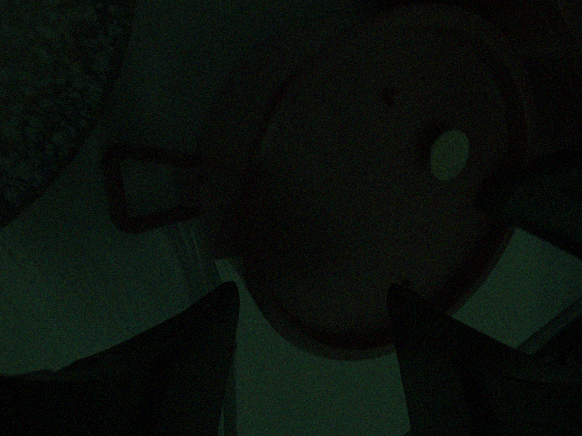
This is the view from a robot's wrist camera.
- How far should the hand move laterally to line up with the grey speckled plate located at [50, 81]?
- Left: 88 mm.
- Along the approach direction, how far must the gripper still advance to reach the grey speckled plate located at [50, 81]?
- 41 mm.
